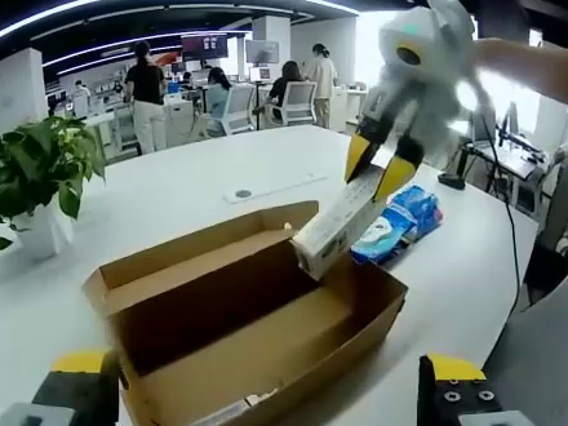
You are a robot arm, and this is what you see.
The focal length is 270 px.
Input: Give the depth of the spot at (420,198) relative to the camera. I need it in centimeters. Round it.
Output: The depth is 52 cm.
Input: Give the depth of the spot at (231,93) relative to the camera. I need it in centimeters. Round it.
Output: The depth is 251 cm.
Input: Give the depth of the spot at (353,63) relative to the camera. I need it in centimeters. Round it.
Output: The depth is 476 cm.
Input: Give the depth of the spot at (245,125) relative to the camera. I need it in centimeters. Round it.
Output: The depth is 282 cm.
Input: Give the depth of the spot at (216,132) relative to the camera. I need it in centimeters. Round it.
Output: The depth is 274 cm.
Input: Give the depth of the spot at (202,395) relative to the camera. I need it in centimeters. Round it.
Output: The depth is 23 cm.
